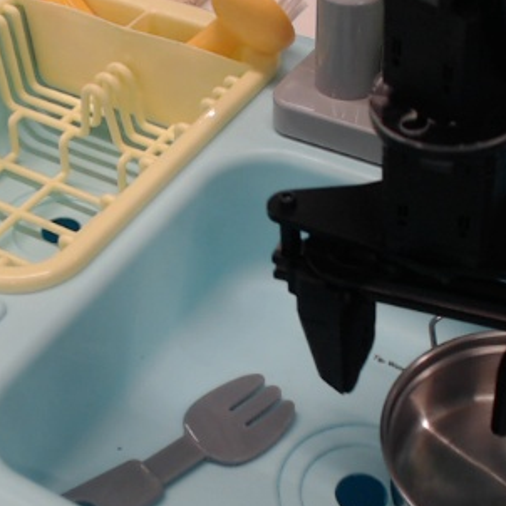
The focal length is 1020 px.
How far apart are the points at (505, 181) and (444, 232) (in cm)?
2.1
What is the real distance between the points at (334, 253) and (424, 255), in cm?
3.1
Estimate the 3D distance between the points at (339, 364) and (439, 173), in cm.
8.5
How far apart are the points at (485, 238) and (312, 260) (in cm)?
5.5
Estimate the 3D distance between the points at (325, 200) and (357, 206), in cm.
1.0
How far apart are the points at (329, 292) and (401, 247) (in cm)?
2.9
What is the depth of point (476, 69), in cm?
22.5
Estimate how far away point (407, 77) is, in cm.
24.2
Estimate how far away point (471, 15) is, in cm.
21.6
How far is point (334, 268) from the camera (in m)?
0.297
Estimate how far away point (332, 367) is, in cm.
32.0
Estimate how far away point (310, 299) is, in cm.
30.0
